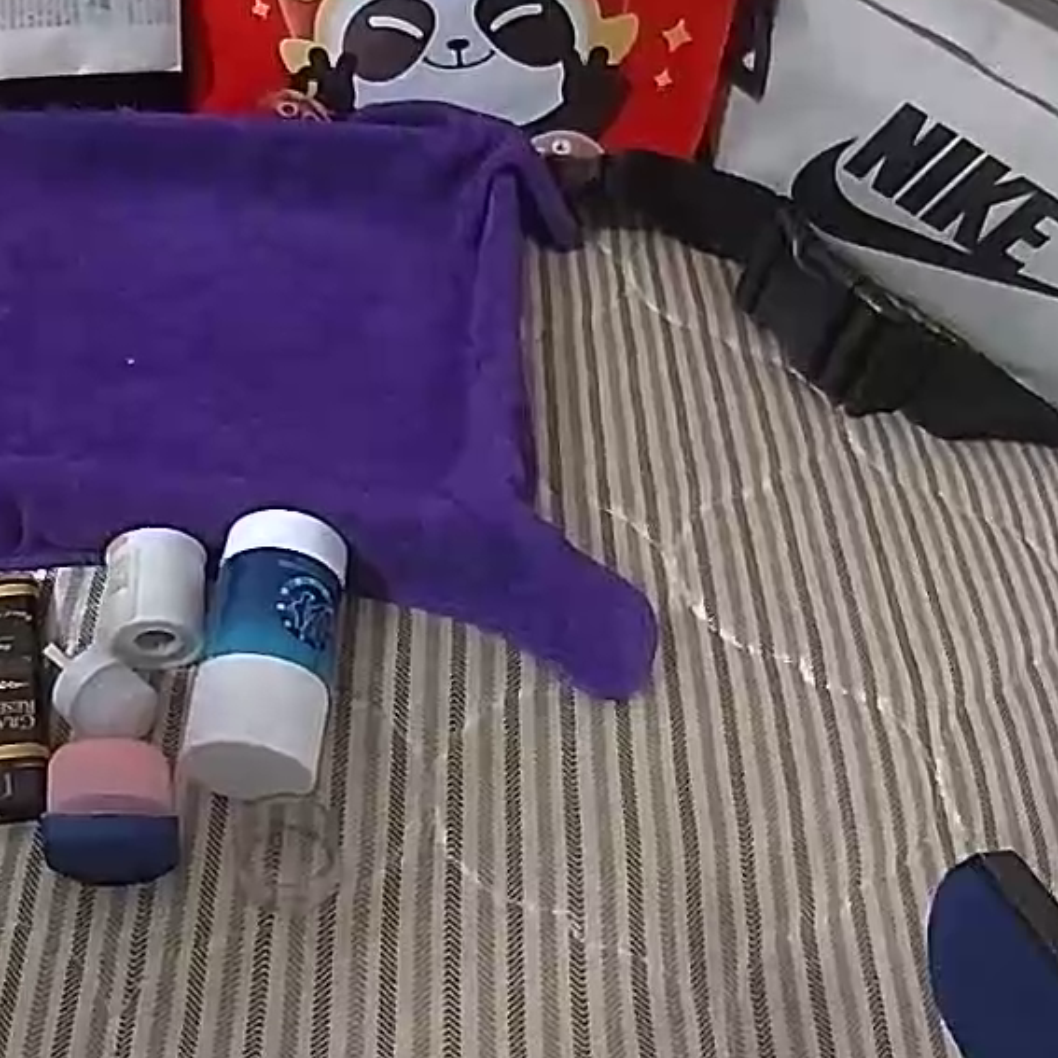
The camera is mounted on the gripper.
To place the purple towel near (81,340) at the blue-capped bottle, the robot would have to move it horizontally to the right in the image.
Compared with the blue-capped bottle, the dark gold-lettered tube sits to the left in the photo.
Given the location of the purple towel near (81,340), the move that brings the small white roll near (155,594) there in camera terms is 0.05 m to the left, 0.09 m up and 0.10 m forward.
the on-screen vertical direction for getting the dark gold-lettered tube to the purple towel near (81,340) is up
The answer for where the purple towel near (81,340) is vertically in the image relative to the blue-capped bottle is up.
